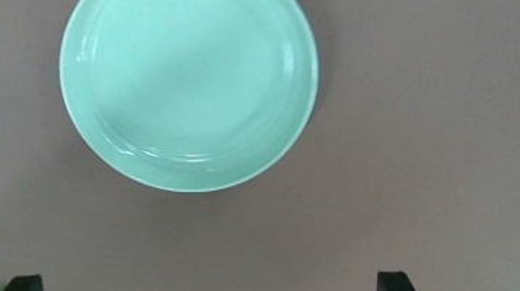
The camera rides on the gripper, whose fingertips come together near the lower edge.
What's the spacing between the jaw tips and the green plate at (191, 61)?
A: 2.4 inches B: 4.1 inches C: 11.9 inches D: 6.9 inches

C: 11.9 inches

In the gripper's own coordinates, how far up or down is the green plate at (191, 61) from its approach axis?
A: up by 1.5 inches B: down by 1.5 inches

A: up by 1.5 inches

